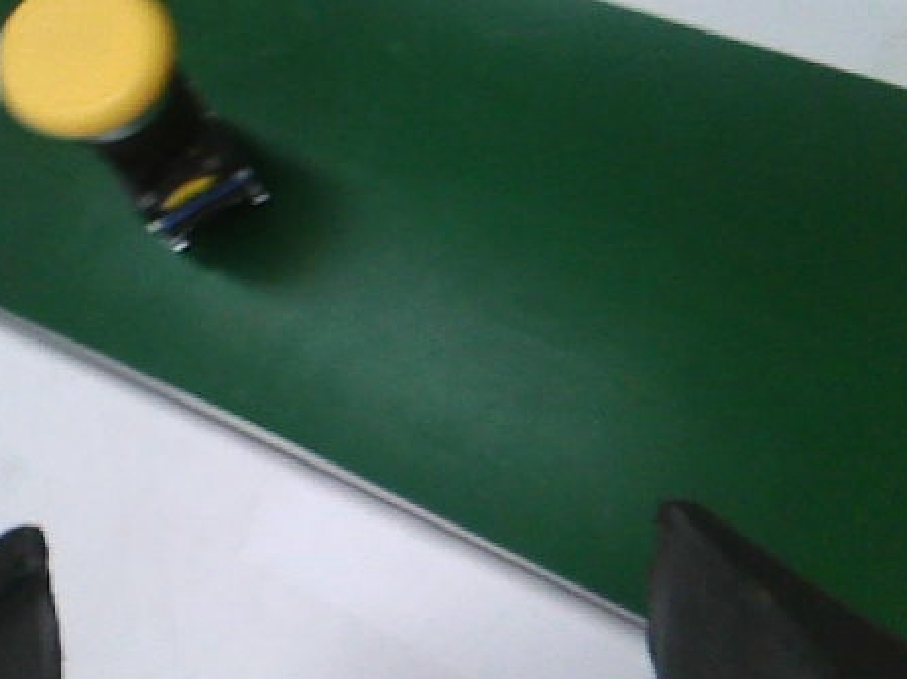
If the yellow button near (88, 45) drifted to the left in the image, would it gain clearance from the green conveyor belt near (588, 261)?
Yes.
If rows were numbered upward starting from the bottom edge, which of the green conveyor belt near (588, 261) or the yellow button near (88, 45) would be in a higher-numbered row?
The yellow button.
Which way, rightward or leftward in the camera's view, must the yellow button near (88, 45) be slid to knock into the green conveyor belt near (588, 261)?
Rightward.
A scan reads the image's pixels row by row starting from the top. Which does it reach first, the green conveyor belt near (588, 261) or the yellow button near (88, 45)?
The yellow button.
